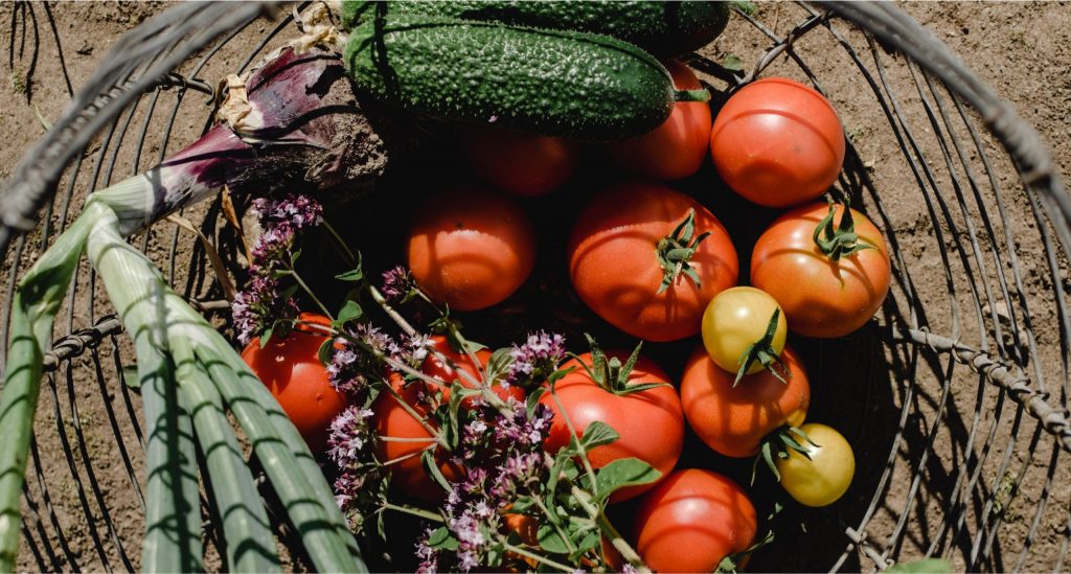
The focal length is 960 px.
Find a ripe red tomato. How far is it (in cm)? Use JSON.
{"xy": [637, 266], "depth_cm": 42.3}
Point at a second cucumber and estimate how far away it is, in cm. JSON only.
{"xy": [510, 75], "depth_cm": 38.9}
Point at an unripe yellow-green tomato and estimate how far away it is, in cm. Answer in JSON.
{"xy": [741, 326], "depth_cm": 40.2}
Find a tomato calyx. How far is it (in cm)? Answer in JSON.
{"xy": [614, 370], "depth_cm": 42.8}
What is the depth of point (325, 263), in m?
0.469
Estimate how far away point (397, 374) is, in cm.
42.3
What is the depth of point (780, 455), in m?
0.430
